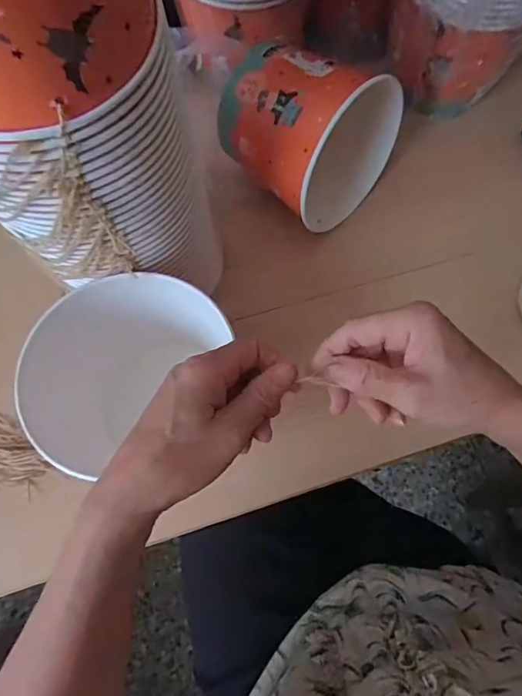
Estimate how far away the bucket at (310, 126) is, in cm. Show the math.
Edge pixels: (217, 109), (389, 159)
Physical span ~ 19.0 cm
Span in pixels = sqrt((389 - 217)**2 + (159 - 109)**2) = 179 px
Focal length ~ 470 px
Distance from the camera = focal length * physical span / span in pixels = 470 * 19.0 / 179 = 49.9 cm
